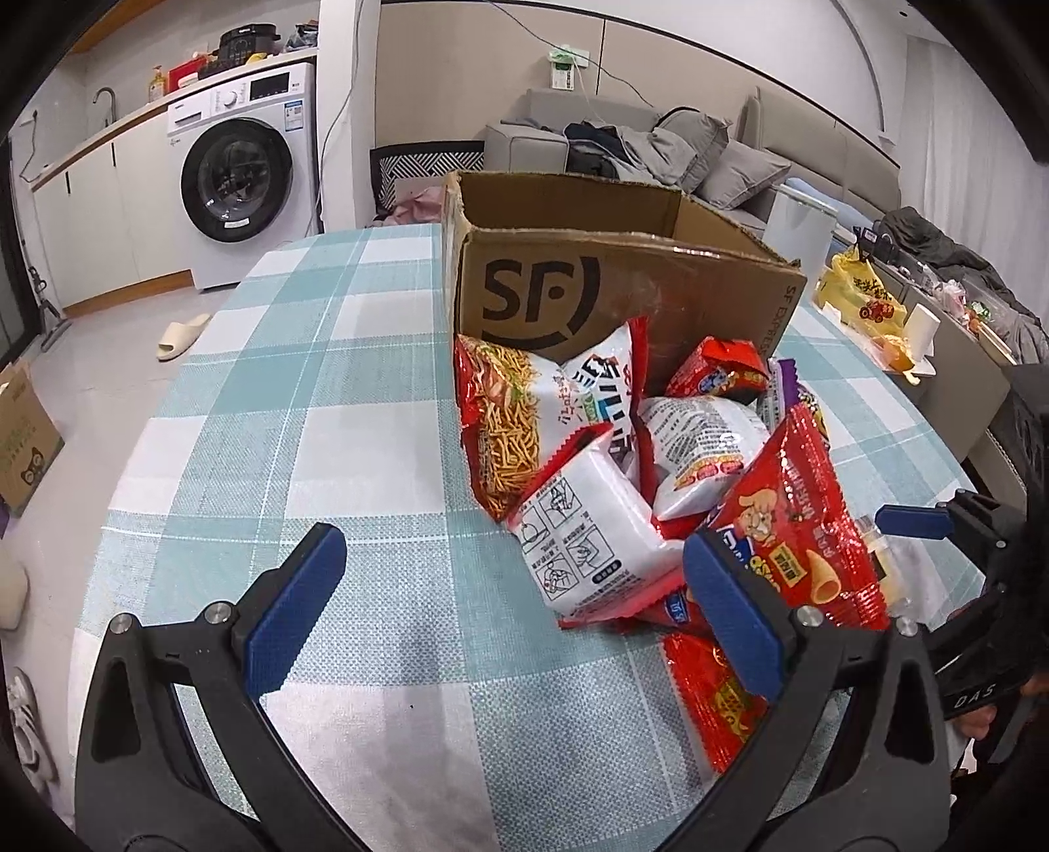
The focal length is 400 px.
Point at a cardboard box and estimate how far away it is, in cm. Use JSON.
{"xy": [548, 258], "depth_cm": 17.5}
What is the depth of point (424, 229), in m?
0.498
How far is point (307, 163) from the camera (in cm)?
113.6
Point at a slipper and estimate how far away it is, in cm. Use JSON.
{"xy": [180, 335], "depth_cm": 102.8}
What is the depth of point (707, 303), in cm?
19.7
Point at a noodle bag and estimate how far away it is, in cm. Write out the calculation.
Pixel: (522, 404)
Edge pixels: (462, 429), (632, 413)
Span in pixels = √((632 - 462)² + (429 - 413)²) = 171 px
Physical span ≈ 7.6 cm
Distance = focal length · physical span / span in pixels = 400 · 7.6 / 171 = 17.8 cm
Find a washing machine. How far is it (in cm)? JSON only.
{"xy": [242, 140], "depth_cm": 97.9}
